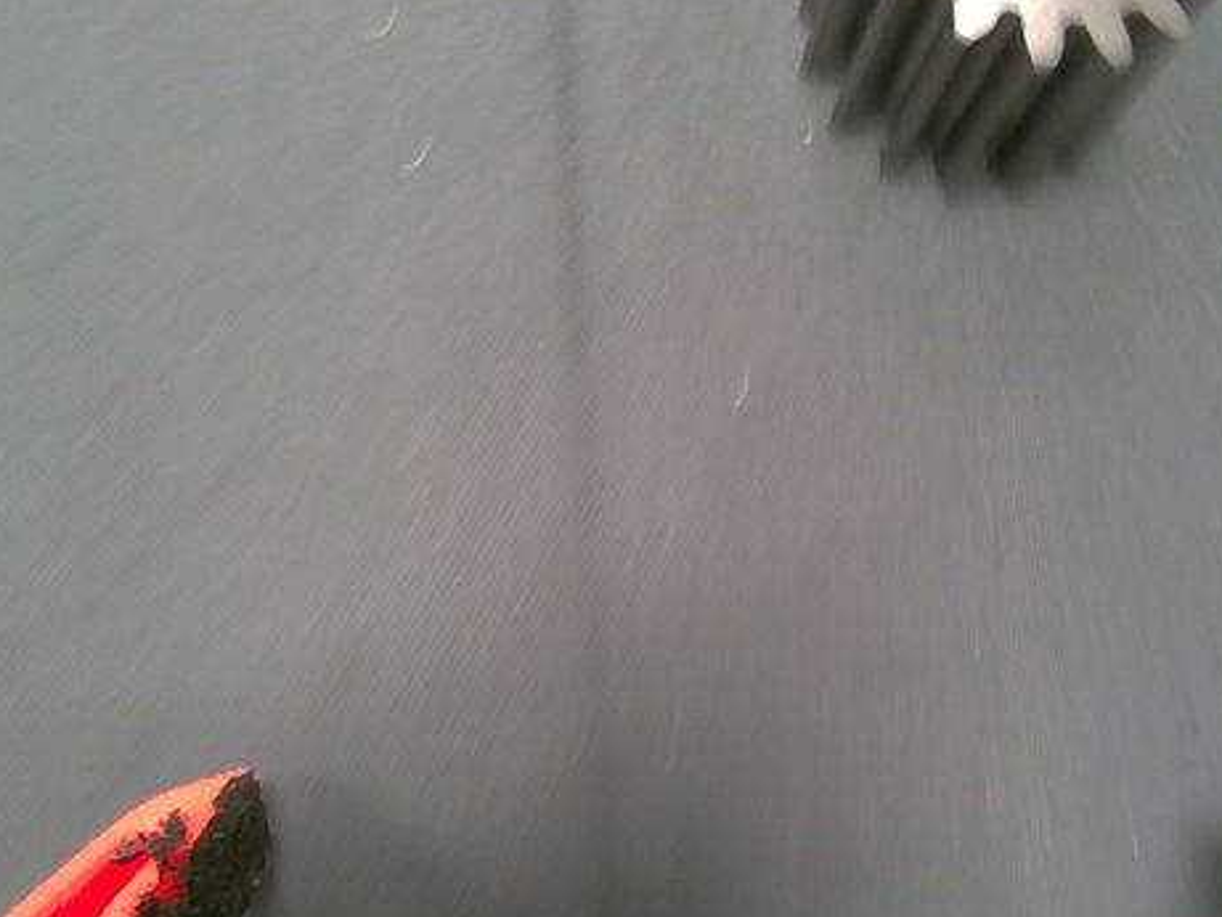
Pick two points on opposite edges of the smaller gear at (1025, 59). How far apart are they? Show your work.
True size ≈ 4.3 cm
Edge pixels: (801, 59), (1162, 59)
Apparent size = 1162 - 801 = 361 px
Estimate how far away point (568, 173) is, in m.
0.12
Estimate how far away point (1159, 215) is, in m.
0.14
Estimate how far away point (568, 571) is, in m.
0.12
